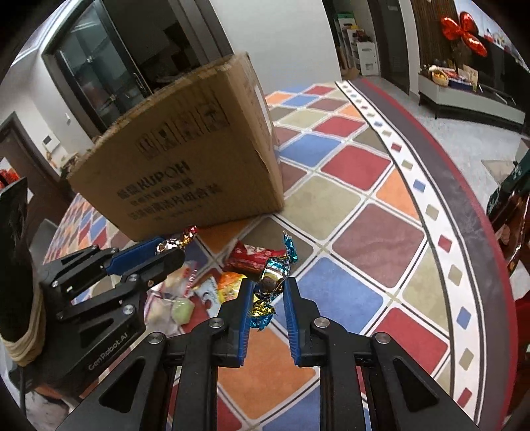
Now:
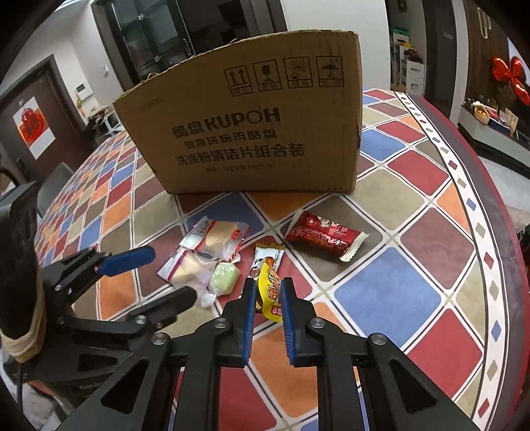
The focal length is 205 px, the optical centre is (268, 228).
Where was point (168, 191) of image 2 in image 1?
[134, 240]
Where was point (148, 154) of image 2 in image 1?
[107, 214]
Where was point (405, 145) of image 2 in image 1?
[341, 141]
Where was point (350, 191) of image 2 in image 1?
[280, 209]
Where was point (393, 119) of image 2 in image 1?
[330, 115]
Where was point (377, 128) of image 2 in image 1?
[313, 130]
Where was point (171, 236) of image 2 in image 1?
hidden
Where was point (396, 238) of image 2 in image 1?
[327, 247]
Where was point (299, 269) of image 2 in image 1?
hidden
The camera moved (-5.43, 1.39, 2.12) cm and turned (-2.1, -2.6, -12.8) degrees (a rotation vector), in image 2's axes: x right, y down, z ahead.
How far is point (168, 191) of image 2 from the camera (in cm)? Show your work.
Same point in image 1: (134, 240)
Lens distortion: too large to triangulate
Depth by eye: about 24.4 cm
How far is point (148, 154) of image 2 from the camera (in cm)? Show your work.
Same point in image 1: (107, 214)
Lens distortion: too large to triangulate
Depth by eye: about 19.1 cm
